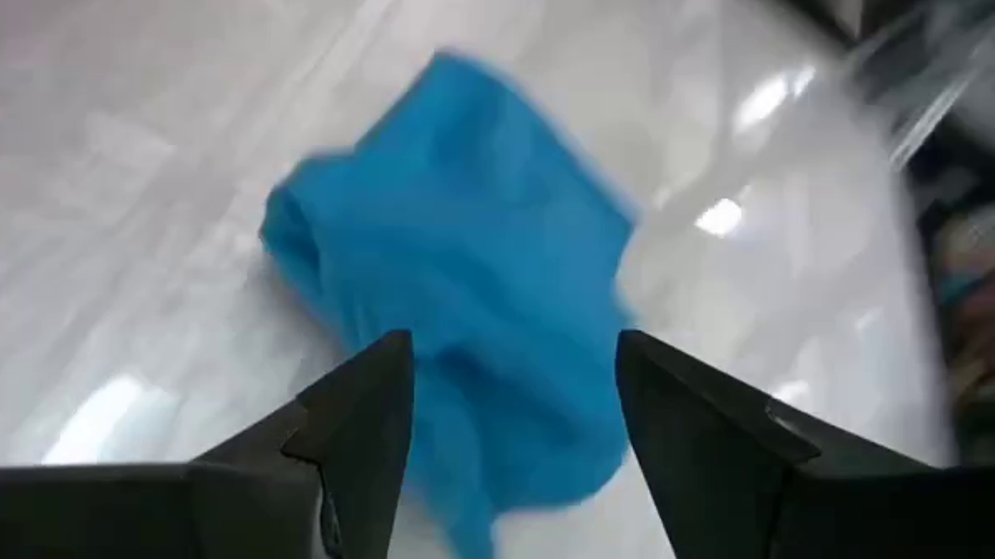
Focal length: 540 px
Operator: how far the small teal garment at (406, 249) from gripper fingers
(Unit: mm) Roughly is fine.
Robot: 103 mm
